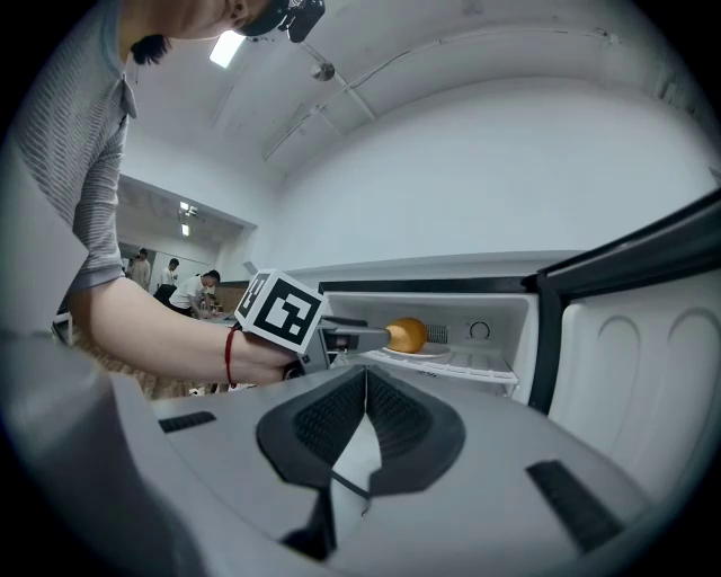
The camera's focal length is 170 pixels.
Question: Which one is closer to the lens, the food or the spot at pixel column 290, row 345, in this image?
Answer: spot at pixel column 290, row 345

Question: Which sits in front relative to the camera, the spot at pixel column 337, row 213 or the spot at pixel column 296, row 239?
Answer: spot at pixel column 337, row 213

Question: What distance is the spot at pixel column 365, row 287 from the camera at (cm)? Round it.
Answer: 31

